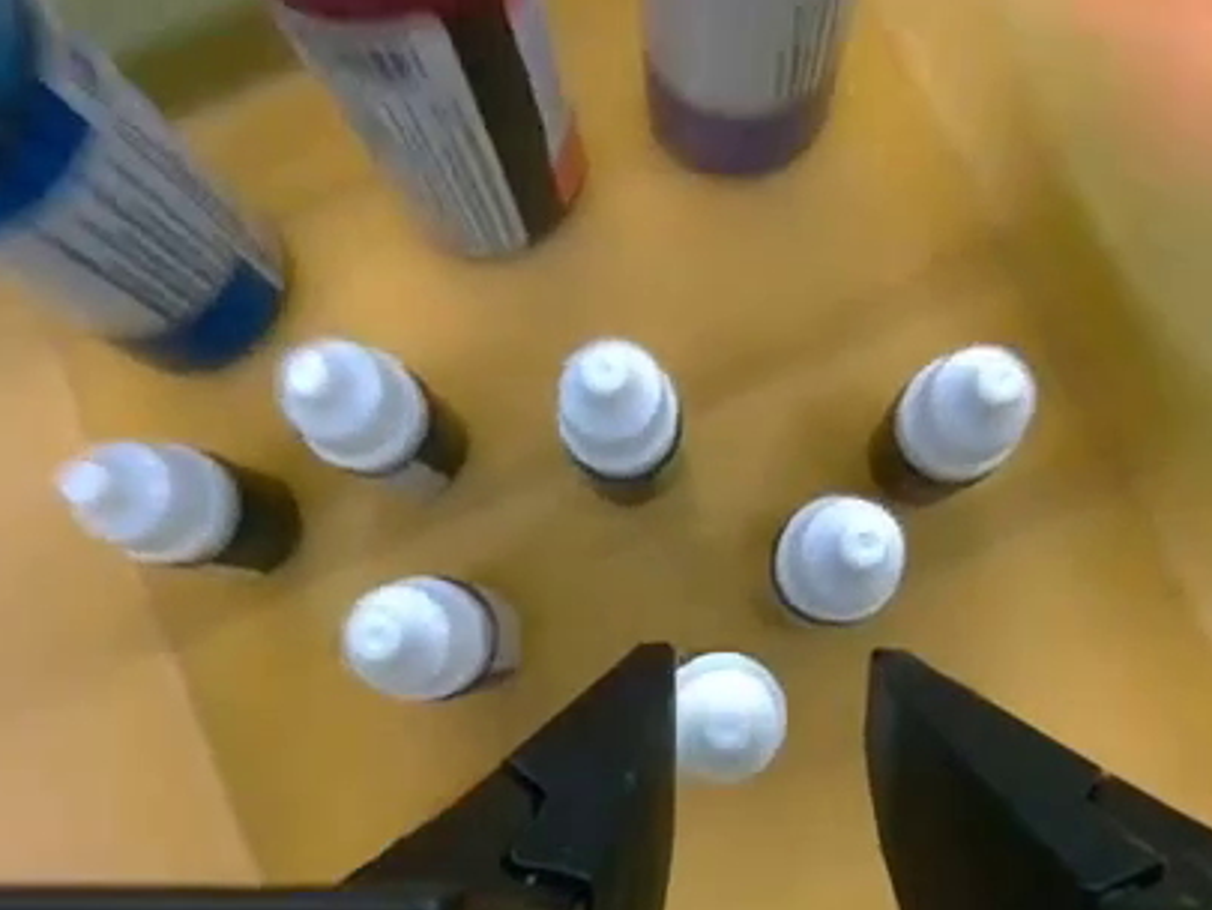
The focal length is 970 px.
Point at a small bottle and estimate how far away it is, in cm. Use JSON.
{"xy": [190, 510], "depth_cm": 13.6}
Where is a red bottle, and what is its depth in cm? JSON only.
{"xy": [429, 52], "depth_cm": 11.6}
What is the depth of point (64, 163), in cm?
11.5
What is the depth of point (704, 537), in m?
0.17
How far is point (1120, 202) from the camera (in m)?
0.15
